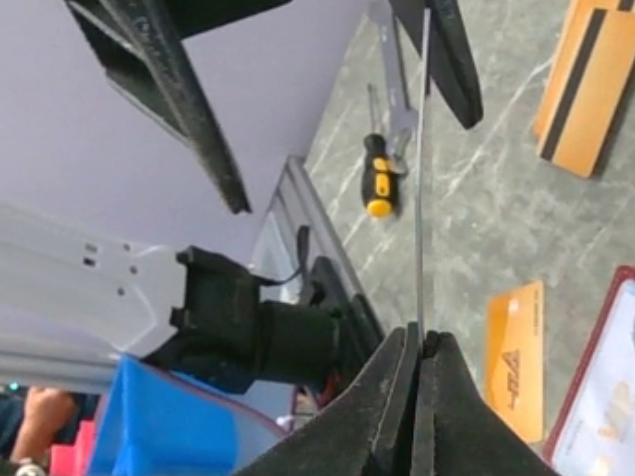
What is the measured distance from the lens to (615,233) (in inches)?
14.62

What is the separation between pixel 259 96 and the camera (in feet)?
2.78

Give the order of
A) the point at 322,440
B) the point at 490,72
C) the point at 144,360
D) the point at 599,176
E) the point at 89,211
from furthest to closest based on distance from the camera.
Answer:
the point at 89,211, the point at 144,360, the point at 490,72, the point at 599,176, the point at 322,440

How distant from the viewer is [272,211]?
910 millimetres

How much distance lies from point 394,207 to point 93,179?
0.37m

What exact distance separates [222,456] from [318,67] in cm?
40.1

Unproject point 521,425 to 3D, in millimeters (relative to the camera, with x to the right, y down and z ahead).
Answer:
(107, 99, 410)

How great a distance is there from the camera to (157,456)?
774 mm

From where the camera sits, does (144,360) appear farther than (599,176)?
Yes

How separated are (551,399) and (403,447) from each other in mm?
327

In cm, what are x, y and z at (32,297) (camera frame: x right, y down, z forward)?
(-17.1, 3.7, 52.5)

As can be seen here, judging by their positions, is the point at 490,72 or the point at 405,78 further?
the point at 405,78

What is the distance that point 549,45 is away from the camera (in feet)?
1.51

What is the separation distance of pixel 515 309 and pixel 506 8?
0.687 feet

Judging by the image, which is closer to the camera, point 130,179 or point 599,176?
point 599,176

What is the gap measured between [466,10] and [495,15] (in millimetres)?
47

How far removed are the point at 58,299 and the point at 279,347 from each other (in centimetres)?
15.7

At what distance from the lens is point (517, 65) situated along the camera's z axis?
0.49 m

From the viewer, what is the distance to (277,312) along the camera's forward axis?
61.4cm

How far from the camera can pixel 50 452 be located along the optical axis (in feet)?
5.14

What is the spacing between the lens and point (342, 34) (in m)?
0.82

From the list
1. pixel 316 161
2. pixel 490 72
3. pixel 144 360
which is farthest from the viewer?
pixel 316 161

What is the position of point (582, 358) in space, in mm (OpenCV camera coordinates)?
(127, 58, 369)
